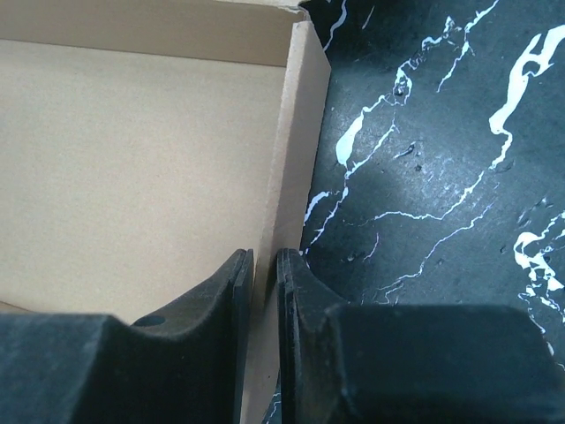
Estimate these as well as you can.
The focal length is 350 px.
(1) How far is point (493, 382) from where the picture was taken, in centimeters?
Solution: That's 2.9 centimeters.
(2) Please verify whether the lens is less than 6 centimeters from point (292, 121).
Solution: No
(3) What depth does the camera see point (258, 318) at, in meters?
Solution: Point (258, 318) sits about 0.132 meters away.
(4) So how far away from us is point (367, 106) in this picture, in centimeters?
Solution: The depth is 17.5 centimeters.
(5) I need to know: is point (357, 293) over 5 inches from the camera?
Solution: Yes
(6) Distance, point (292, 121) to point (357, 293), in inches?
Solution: The distance is about 4.1 inches.
